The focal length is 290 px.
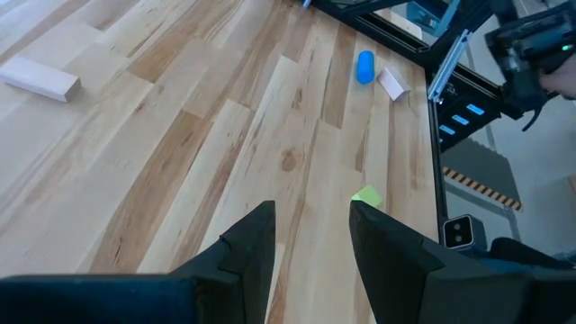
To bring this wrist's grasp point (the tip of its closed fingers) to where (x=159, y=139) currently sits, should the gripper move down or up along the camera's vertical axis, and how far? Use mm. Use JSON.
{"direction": "up", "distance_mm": 49}

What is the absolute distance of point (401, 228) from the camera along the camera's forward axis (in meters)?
0.081

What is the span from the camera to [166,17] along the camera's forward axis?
431mm

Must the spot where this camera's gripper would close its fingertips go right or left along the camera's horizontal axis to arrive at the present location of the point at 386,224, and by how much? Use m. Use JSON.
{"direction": "right", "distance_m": 0.017}

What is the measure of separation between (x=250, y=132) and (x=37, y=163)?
0.731 feet

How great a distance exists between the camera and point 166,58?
39.2 centimetres

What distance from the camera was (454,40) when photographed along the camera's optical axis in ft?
1.999

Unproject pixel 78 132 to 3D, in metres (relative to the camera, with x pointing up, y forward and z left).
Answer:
(0.033, 0.300, 0.220)

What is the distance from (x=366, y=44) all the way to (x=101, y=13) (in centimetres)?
48.4

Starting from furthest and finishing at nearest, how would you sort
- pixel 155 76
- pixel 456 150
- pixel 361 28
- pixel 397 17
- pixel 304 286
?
pixel 456 150
pixel 397 17
pixel 361 28
pixel 155 76
pixel 304 286

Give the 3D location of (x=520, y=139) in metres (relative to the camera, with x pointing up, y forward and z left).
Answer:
(0.226, 2.620, -2.095)

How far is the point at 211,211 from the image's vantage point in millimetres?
315

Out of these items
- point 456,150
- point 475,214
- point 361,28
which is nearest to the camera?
point 361,28

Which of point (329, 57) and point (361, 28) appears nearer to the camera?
point (329, 57)

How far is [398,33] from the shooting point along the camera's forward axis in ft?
2.174

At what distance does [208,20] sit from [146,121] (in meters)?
0.225

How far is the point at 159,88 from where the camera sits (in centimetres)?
36.6

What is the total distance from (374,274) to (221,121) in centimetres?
32.7

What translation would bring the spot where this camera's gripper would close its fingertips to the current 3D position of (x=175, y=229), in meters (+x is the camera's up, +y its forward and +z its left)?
(-0.045, 0.182, 0.125)

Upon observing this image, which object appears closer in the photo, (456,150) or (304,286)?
(304,286)

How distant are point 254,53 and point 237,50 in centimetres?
2.8

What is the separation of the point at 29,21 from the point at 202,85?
20.4cm

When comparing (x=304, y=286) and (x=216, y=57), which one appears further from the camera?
(x=216, y=57)

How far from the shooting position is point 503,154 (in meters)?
2.375

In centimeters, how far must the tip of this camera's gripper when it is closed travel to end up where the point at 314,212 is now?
26.0

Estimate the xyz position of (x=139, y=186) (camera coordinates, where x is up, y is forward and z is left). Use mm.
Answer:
(-22, 298, 154)

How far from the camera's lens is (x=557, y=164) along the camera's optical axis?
2645 mm
